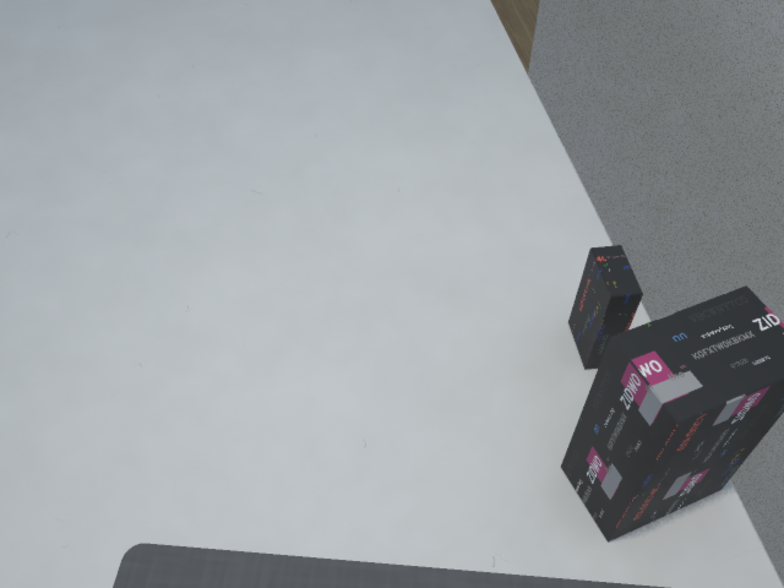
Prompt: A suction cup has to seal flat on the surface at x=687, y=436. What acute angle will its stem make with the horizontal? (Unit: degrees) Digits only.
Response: 0

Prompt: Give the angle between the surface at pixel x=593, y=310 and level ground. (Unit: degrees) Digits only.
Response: 90

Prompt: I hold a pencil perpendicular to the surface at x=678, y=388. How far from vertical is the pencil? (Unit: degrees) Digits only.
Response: 0

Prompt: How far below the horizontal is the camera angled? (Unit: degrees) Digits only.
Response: 50

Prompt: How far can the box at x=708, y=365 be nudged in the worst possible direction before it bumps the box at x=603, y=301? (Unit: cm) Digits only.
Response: 4.7

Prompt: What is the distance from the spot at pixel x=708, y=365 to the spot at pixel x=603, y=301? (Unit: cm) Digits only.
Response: 11.2

